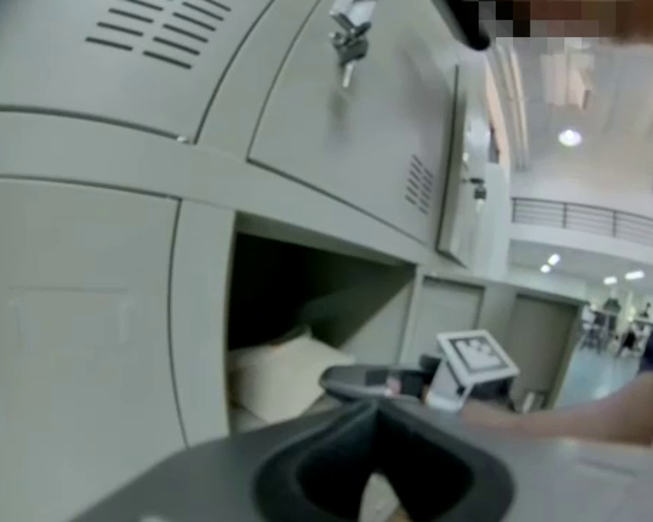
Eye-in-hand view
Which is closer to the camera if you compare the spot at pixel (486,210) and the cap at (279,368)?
the cap at (279,368)
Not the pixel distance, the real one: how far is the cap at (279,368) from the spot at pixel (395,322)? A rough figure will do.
185 mm
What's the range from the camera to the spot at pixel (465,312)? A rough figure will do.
248 mm
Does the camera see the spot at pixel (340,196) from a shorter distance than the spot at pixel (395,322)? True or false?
true
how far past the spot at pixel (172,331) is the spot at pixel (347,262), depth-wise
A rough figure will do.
307 mm
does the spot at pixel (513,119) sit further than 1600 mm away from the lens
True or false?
true
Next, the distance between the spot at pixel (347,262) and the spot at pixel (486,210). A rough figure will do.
432 mm
